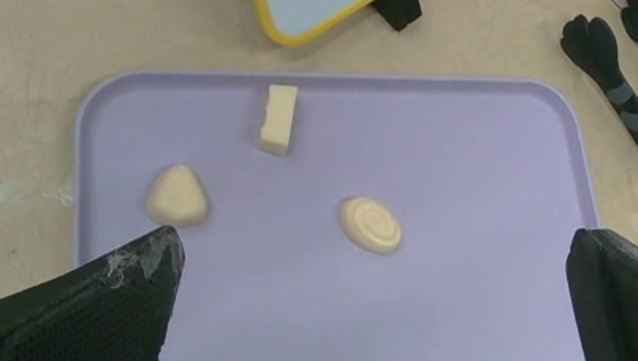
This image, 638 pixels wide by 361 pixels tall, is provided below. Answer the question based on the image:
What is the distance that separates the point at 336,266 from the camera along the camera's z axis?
1.259 ft

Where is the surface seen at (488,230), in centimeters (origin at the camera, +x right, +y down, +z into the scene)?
(10.5, 3.1, 41.3)

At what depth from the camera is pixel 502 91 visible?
1.440 feet

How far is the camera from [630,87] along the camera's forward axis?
17.24 inches

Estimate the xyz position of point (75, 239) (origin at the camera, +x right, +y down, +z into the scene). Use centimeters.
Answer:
(-11.5, 2.8, 35.1)

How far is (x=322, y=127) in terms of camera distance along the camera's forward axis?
0.403 meters

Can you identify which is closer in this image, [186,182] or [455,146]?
[186,182]

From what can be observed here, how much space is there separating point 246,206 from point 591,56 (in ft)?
0.842

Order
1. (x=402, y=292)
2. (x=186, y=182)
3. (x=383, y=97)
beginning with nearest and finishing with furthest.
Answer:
(x=186, y=182) → (x=402, y=292) → (x=383, y=97)

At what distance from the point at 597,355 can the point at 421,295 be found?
0.262 metres

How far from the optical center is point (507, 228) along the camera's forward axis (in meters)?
0.416

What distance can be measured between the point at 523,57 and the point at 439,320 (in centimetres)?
19.3

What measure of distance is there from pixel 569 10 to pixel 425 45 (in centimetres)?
12.9

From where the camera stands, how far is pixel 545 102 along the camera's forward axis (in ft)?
1.465

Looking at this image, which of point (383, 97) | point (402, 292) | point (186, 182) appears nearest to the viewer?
point (186, 182)

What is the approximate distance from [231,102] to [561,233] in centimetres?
22.1

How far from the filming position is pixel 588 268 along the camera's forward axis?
0.443 feet

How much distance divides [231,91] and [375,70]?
92 millimetres

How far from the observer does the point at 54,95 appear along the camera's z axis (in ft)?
1.228

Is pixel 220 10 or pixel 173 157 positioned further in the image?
pixel 220 10

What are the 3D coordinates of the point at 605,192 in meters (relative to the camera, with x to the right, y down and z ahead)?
(0.197, 0.009, 0.446)

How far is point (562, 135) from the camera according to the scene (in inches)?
17.49

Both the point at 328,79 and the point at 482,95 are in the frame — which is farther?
the point at 482,95
